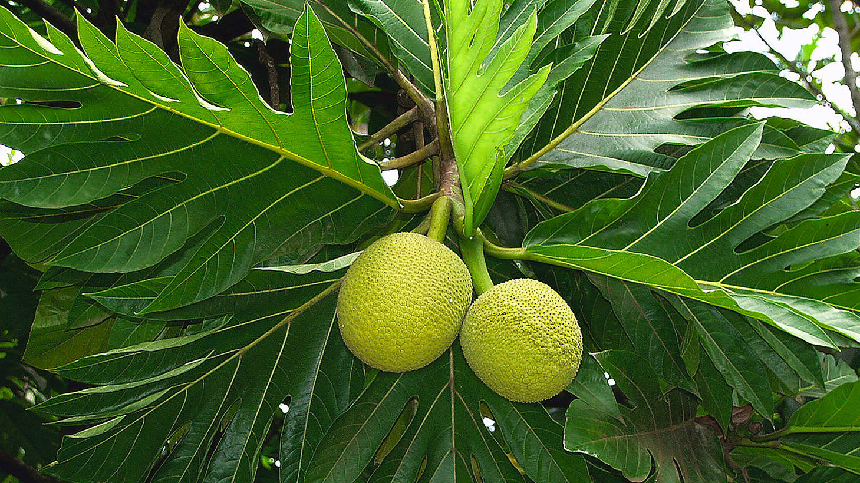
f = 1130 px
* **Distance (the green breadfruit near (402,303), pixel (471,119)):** 0.189 m
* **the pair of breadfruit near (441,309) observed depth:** 1.121 m
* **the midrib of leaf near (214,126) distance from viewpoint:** 1.079 m
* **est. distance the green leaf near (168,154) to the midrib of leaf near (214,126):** 0.054 m
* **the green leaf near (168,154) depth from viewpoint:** 1.087 m
